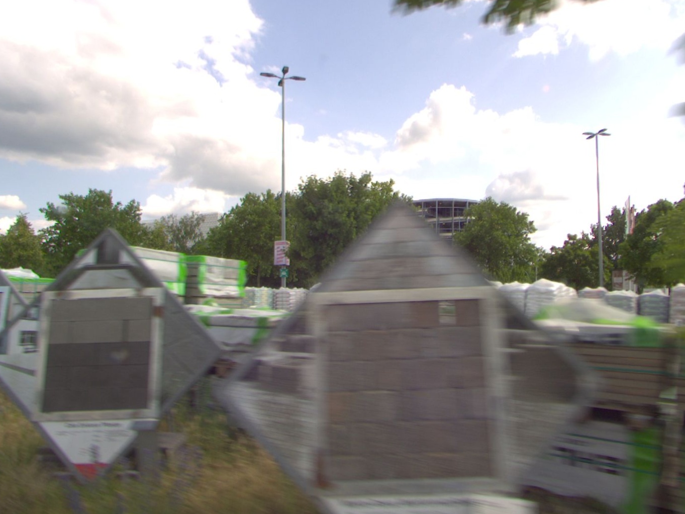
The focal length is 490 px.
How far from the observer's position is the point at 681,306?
13.2 m

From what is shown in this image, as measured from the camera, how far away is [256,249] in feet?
169

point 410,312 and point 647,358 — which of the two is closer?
point 410,312

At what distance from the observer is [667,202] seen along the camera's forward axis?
30925 millimetres

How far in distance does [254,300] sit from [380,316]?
18770 millimetres

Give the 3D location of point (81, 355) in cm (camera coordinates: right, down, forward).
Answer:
(-190, 69, 367)

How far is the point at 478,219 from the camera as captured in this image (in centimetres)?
6302

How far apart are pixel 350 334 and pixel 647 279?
3521 cm

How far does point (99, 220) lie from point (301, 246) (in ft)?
95.7

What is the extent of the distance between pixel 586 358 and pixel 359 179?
20.9 meters

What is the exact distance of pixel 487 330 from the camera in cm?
230

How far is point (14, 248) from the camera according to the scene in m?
30.5

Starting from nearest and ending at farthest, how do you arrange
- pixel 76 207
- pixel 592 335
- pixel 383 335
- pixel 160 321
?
pixel 383 335 < pixel 592 335 < pixel 160 321 < pixel 76 207

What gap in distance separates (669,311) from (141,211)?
148 feet

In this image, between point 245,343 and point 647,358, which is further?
point 245,343

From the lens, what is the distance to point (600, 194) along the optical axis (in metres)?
33.3

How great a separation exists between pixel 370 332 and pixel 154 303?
6.78ft

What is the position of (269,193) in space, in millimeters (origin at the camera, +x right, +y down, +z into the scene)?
(-7651, -6422, 52860)

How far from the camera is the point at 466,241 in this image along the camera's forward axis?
59198 millimetres

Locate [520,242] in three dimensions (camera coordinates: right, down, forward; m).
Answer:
(20.89, -1.65, 56.73)

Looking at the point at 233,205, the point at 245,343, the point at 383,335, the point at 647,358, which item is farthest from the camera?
the point at 233,205

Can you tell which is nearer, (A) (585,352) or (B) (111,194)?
(A) (585,352)

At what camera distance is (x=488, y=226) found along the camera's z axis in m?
58.3
